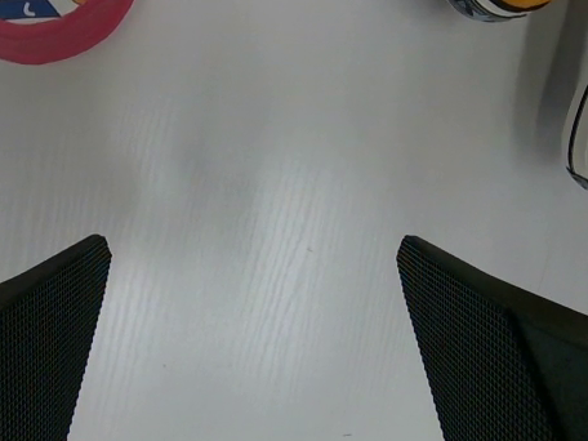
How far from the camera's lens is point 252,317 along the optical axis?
282mm

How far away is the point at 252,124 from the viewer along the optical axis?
26.5 cm

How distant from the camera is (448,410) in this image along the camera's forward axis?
123 millimetres

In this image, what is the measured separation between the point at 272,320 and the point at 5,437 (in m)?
0.200

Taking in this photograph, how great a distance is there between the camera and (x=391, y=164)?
300 millimetres

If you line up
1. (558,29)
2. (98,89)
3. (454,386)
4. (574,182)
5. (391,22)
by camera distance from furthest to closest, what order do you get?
(574,182) > (558,29) > (391,22) > (98,89) > (454,386)

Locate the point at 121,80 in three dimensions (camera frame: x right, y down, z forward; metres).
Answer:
(-0.084, -0.068, 0.238)

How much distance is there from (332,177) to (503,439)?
20.1cm

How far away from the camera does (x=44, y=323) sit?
10.6 centimetres

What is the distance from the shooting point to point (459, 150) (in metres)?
0.316

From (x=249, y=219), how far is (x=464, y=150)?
0.470 feet

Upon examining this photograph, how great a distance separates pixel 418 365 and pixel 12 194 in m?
0.254

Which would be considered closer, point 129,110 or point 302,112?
point 129,110

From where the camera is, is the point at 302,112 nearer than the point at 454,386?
No

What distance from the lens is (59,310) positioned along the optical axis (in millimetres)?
114

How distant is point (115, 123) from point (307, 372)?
0.576 ft

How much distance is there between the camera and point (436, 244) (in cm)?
31.9

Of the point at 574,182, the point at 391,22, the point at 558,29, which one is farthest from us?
the point at 574,182

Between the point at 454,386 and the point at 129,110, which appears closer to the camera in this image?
the point at 454,386

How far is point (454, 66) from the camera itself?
1.002 feet

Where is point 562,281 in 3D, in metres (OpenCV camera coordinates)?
(0.186, 0.042, 0.363)

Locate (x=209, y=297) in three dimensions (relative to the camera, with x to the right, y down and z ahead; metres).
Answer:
(-0.045, 0.041, 0.271)
